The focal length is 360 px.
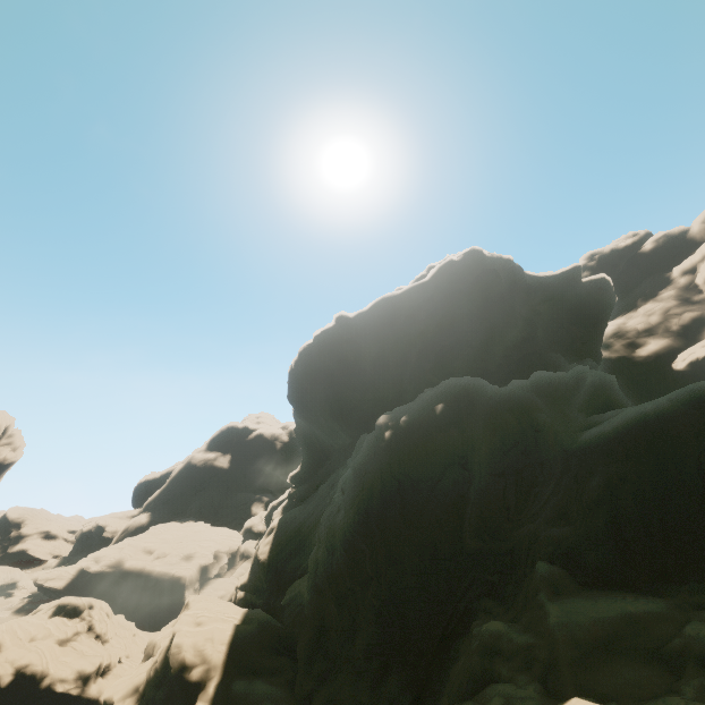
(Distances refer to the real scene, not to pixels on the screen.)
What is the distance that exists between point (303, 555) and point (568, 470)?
28.8 metres

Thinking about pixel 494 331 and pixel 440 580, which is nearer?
pixel 440 580

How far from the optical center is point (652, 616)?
16317mm

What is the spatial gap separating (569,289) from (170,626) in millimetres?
62885

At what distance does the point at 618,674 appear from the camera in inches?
549

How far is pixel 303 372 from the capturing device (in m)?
54.0

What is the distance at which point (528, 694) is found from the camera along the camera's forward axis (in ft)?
44.9

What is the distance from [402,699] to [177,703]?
55.6 feet

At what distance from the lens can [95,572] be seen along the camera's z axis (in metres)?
68.6

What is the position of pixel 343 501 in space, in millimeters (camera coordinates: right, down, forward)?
(-646, 11561, 28162)

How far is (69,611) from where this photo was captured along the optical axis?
132ft

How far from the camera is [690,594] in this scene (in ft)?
56.3

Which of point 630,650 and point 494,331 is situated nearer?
point 630,650

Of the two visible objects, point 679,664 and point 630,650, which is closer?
point 679,664

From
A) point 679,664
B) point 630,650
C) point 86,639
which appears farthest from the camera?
point 86,639

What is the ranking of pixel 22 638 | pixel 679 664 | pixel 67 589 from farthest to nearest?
pixel 67 589 > pixel 22 638 > pixel 679 664

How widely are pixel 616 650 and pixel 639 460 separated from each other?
35.5 ft

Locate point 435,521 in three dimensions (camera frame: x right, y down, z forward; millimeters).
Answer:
(5717, 11633, 24921)

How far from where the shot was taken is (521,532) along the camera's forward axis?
77.3 feet

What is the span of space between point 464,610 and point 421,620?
3516mm

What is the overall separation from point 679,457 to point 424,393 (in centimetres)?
1651

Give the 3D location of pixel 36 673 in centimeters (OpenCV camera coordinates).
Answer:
(-2862, 2919, 3325)

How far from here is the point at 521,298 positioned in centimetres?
4858
